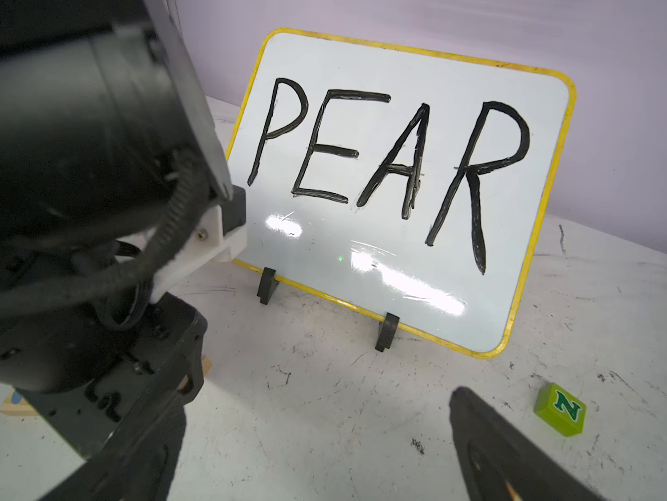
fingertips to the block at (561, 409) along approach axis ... 10.5 cm.
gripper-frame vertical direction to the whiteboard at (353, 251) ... Down.
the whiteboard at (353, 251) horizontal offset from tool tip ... Right by 4.1 cm.
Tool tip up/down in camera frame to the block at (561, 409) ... Down.
